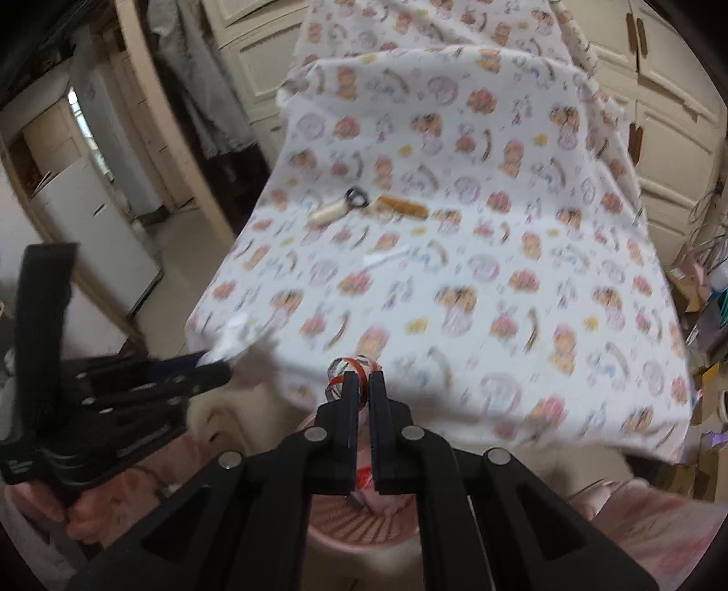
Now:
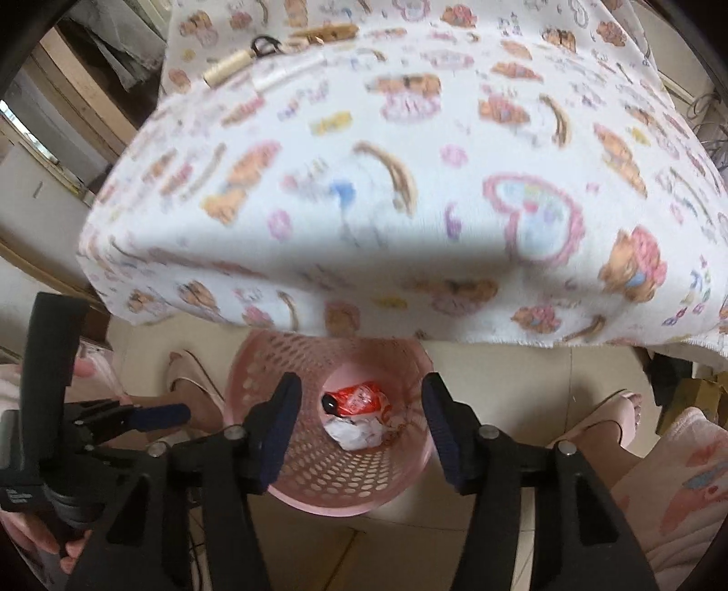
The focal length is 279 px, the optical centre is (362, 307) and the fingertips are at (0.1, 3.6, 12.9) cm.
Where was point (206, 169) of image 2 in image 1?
[339, 331]
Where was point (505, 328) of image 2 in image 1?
[489, 435]
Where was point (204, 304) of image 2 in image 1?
[307, 398]
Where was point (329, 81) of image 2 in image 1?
[413, 279]
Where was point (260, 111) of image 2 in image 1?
[368, 289]
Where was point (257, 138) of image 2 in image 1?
[372, 319]
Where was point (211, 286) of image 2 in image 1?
[317, 389]
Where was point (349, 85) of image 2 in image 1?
[424, 290]
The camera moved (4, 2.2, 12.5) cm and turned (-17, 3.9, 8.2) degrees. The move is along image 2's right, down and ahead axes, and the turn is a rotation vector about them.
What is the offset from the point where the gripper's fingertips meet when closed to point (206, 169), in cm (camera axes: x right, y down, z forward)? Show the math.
Same point in image 1: (339, 331)
Lens distortion: too large to triangulate
Estimated depth ≈ 11.2 cm
Right of the camera ≈ -7.8 cm
Down from the camera ≈ -6.9 cm
From the fingertips = (right, down, depth) − fingertips = (-7.8, -6.9, 11.2) − (0.1, 3.6, 12.9) = (-7.9, -10.5, -1.7) cm
Would the fingertips close on that exact spot? no
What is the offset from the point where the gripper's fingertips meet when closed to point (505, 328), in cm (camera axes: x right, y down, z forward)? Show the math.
Same point in image 1: (489, 435)
Lens distortion: too large to triangulate
Estimated depth ≈ 12.5 cm
Right of the camera ≈ 7.1 cm
Down from the camera ≈ 1.1 cm
From the fingertips = (right, down, depth) − fingertips = (7.1, 1.1, 12.5) − (0.1, 3.6, 12.9) = (7.0, -2.5, -0.4) cm
Would the fingertips close on that exact spot? no
